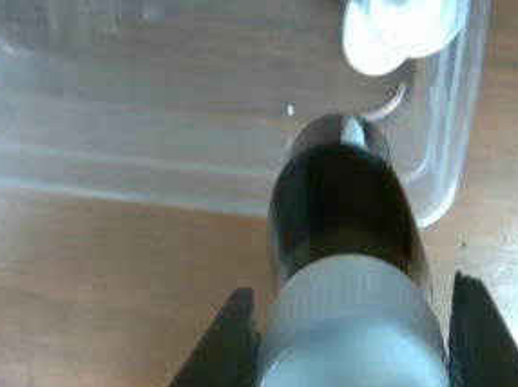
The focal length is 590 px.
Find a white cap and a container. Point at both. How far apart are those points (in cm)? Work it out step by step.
White cap: pixel (354, 373), depth: about 7.7 cm
Container: pixel (44, 17), depth: about 33.3 cm
Difference in the image plane: about 18.2 cm
Depth difference = 33.3 - 7.7 = 25.6 cm
Straight-line distance = sqrt(difference in the image plane^2 + depth difference^2) = sqrt(18.2^2 + 25.6^2) = 31.4 cm
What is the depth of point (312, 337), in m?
0.078
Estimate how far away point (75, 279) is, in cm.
37.8
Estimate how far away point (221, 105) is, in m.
0.337
